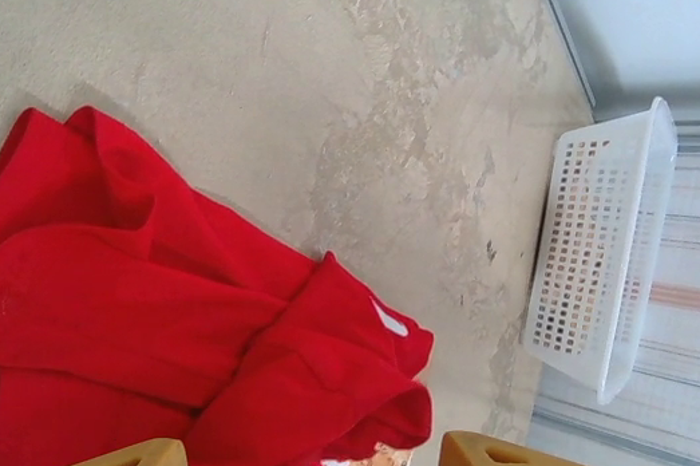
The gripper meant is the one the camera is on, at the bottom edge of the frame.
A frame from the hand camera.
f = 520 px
jaw tip to the rumpled shirt at (x=122, y=336) distance: 14 centimeters.
